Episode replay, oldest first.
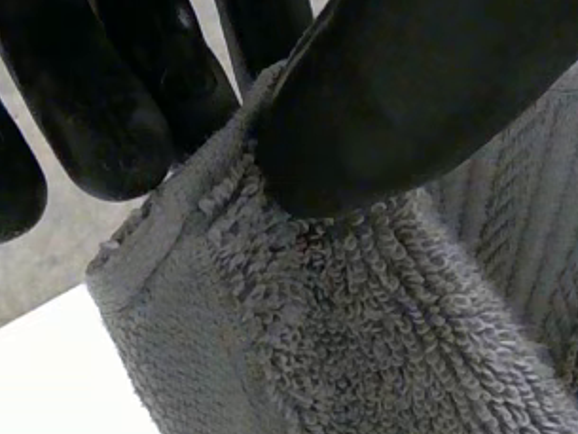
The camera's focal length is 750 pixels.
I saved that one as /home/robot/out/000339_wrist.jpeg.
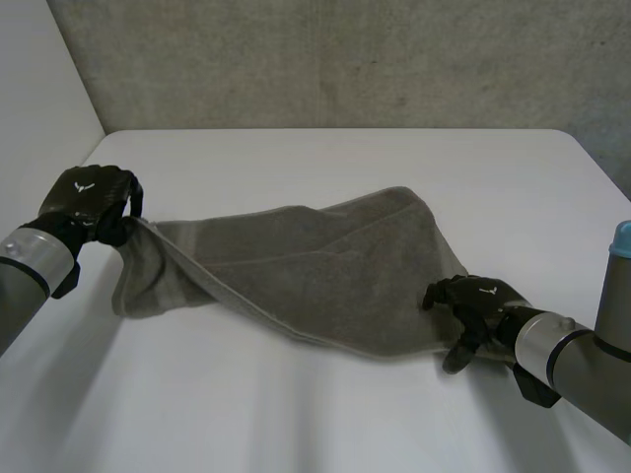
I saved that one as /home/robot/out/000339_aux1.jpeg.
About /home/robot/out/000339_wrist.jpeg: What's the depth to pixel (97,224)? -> roughly 64 centimetres
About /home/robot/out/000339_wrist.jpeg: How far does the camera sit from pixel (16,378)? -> roughly 50 centimetres
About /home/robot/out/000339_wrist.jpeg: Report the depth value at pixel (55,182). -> roughly 62 centimetres
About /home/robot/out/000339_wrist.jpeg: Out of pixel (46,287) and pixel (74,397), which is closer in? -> pixel (74,397)
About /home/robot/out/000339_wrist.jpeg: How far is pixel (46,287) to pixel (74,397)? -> roughly 21 centimetres
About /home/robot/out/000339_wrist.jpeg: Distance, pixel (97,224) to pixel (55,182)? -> roughly 5 centimetres
